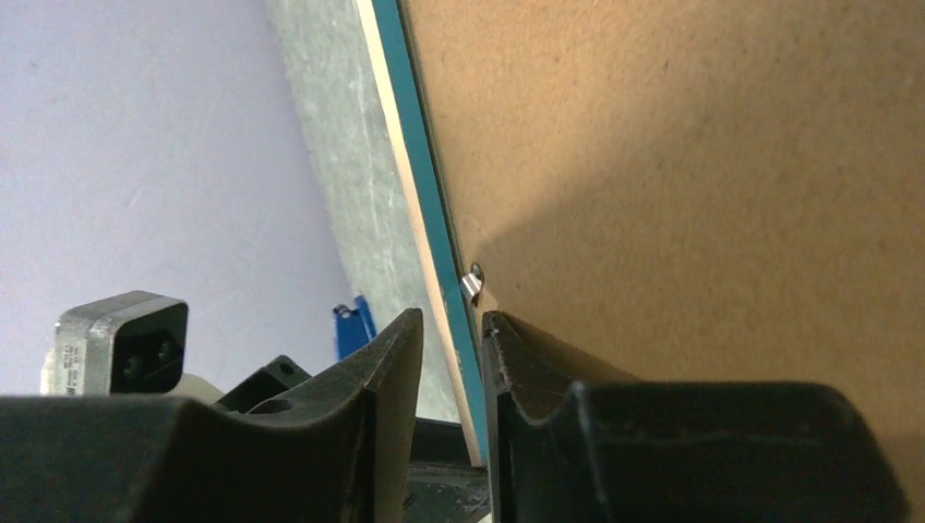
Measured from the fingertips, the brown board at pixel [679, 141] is 9.5 cm away.
